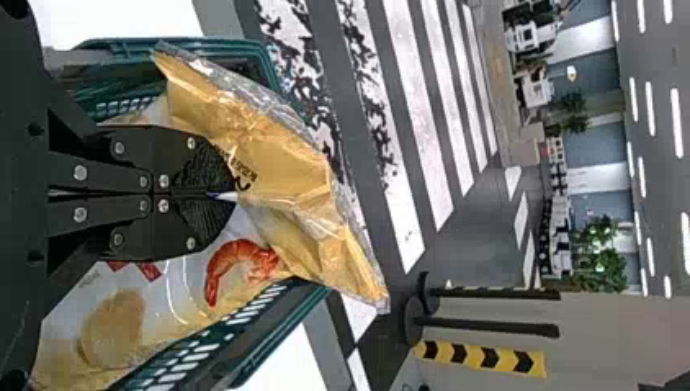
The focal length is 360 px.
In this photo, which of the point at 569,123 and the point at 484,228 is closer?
the point at 484,228

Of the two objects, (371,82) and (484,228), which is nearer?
(371,82)

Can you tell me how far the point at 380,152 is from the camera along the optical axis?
236.1cm

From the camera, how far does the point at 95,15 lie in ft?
1.342

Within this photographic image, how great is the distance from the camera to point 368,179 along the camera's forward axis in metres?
2.187

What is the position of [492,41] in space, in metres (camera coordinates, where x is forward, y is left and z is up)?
(6.111, -2.572, 2.680)

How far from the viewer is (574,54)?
11.509 meters

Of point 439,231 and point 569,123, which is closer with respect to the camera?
point 439,231

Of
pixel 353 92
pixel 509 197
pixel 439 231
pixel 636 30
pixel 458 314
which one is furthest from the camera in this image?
pixel 636 30

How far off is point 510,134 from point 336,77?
520.2 centimetres

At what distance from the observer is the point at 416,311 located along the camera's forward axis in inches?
95.78

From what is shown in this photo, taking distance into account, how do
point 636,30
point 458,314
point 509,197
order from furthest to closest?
point 636,30, point 509,197, point 458,314

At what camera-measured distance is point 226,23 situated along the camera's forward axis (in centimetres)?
140.2

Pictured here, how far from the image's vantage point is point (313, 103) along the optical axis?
5.942 ft

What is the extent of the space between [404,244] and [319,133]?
1097mm

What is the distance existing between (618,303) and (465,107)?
2723 millimetres

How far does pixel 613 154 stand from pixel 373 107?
41.295ft

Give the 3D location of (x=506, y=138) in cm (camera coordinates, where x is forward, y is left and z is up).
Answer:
(597.2, -272.3, 97.1)

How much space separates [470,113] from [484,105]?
3.293 feet

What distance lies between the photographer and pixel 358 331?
75.88 inches

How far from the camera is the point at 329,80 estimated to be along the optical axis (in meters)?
1.957

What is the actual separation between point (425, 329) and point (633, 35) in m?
9.842

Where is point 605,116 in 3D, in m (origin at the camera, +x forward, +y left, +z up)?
(11.391, -8.469, 2.557)
